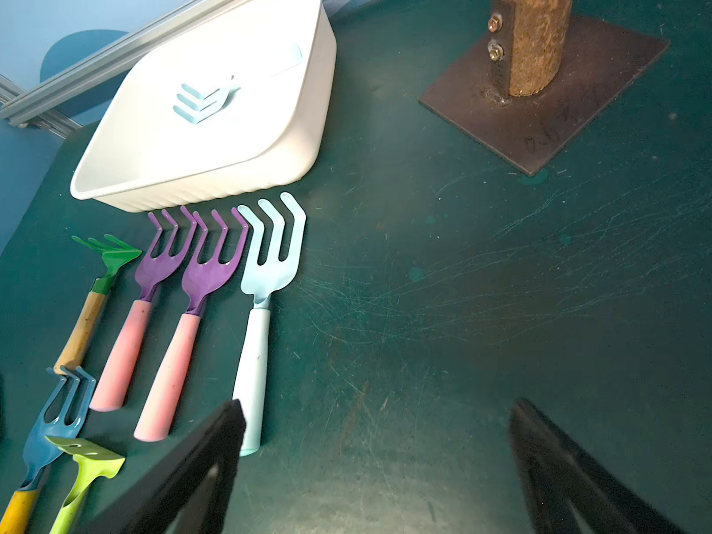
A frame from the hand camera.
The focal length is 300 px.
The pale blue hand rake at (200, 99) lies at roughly 0.473 m from the camera.
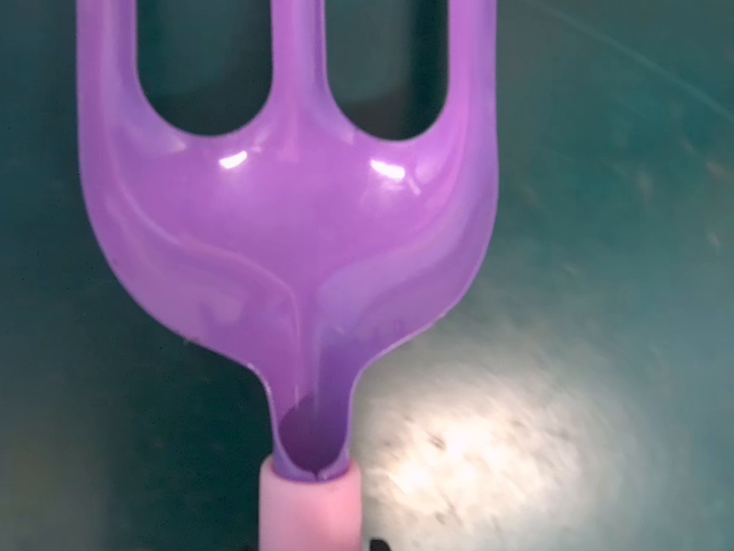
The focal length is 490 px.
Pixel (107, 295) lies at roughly 0.092 m from the camera.
